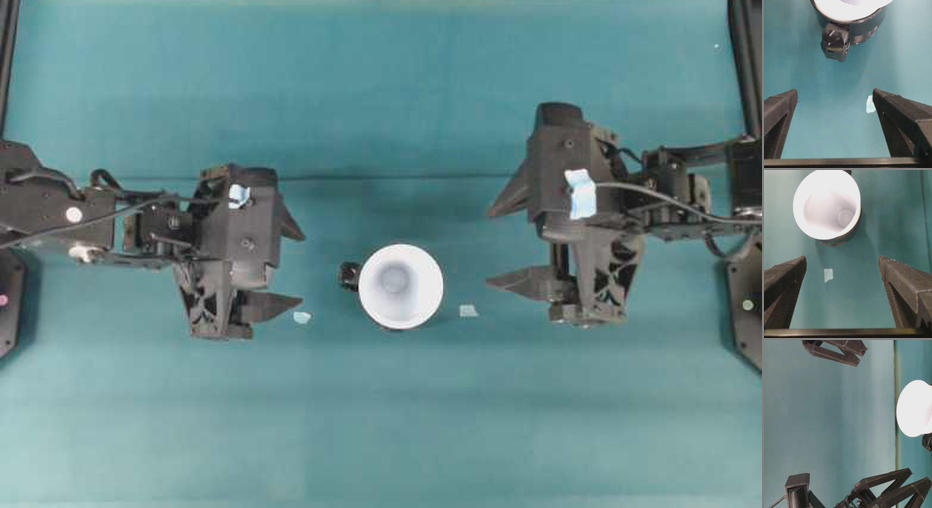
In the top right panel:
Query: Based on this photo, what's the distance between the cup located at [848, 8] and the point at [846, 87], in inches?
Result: ~3.3 in
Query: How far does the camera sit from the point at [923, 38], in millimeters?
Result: That's 235 mm.
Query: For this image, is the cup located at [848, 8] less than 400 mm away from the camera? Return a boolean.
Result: true
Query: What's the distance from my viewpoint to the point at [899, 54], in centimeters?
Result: 23.4 cm, roughly.
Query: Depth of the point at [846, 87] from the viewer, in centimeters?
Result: Roughly 23.0 cm from the viewpoint.
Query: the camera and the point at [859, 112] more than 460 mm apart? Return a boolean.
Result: false
